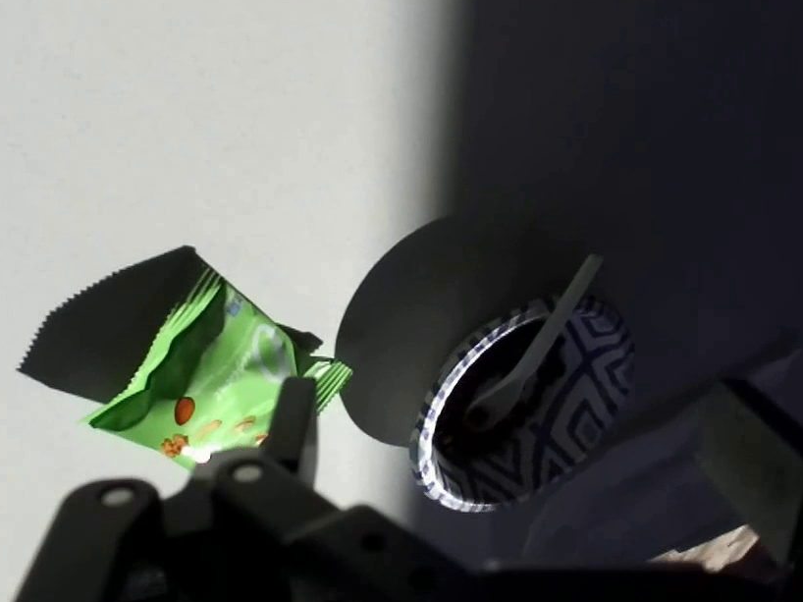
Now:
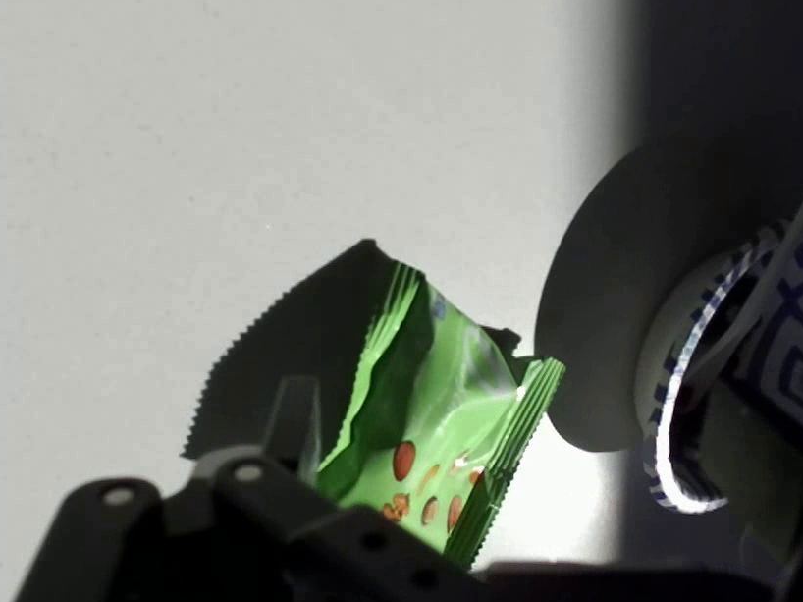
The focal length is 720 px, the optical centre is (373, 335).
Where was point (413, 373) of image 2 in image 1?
[202, 350]
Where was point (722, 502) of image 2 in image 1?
[489, 506]
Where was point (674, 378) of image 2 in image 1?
[437, 400]
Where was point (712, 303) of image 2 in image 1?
[476, 349]
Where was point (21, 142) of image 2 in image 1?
out of view
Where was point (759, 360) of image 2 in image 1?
[558, 403]
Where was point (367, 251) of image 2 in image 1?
[186, 255]
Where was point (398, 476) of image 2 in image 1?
[178, 421]
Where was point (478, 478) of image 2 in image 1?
[264, 440]
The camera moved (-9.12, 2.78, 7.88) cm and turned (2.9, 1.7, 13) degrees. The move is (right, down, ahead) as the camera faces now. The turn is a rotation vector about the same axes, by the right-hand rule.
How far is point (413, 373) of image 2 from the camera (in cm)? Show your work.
In image 1: (202, 350)
Lens distortion: small
Without the rotation = (202, 350) rotated by (-2.9, -1.7, -13) degrees = (191, 427)
Disparity in x = 191 - 413 = -222 px
Pixels from centre = 191 - 373 = -182 px
Depth = (focal length * move right - pixels from centre * move ahead) / disparity = (720 * (-9.12) - (-182) * 7.88) / (-222) = (-6566.4 - (-1434.16)) / (-222) = -5132.24 / (-222) = 23.1 cm
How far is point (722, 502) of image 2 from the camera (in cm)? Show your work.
In image 1: (489, 506)
Lens distortion: small
Without the rotation = (489, 506) rotated by (-2.9, -1.7, -13) degrees = (508, 515)
Disparity in x = 508 - 722 = -214 px
Pixels from centre = 508 - 373 = 135 px
Depth = (focal length * move right - pixels from centre * move ahead) / disparity = (720 * (-9.12) - 135 * 7.88) / (-214) = (-6566.4 - 1063.8) / (-214) = -7630.2 / (-214) = 35.7 cm
